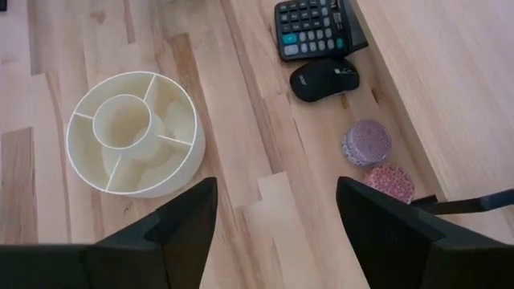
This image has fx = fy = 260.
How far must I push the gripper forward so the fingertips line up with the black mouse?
312 mm
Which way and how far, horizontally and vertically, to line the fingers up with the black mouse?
right by 92 mm, up by 8 mm
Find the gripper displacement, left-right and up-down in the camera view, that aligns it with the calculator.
right by 91 mm, up by 85 mm
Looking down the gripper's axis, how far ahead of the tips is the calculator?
379 mm
